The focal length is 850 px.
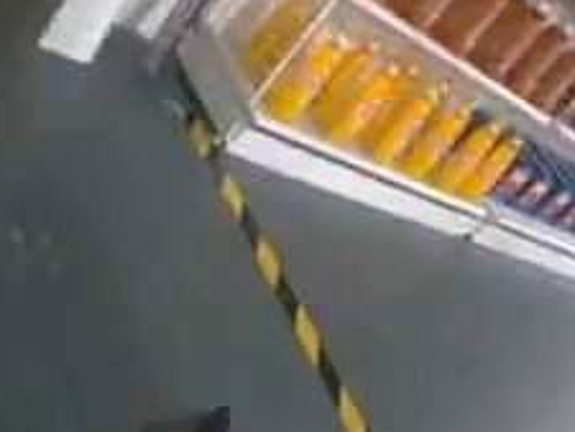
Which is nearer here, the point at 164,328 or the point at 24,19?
the point at 24,19

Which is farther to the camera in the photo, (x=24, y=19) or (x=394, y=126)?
(x=394, y=126)

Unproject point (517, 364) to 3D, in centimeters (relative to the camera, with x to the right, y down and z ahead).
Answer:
(55.6, 35.7, 199.1)

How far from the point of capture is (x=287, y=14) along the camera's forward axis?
1.698 metres

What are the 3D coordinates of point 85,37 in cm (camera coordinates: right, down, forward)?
(-37.3, -33.5, 164.1)

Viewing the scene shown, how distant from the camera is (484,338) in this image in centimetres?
196.8

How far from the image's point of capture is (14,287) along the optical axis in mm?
1111

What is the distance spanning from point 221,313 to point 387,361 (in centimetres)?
39.0

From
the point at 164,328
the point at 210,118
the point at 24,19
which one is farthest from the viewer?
the point at 210,118

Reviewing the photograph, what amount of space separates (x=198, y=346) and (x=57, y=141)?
1.422ft

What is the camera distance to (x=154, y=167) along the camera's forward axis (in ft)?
5.236

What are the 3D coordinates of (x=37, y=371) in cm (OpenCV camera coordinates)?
(-28.9, 18.2, 102.7)

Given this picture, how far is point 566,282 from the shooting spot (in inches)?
110.46

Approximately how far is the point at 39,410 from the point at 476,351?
1157 mm

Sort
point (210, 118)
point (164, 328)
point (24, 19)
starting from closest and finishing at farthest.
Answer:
point (24, 19) < point (164, 328) < point (210, 118)

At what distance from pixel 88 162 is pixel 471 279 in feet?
3.744

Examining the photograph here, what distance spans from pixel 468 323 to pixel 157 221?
33.99 inches

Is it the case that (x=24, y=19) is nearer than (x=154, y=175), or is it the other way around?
(x=24, y=19)

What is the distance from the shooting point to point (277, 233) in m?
1.685

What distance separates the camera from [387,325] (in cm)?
170.7

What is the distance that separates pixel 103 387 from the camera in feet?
3.527

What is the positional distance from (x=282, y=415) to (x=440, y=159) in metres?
1.000

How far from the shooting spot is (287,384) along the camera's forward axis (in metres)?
1.334
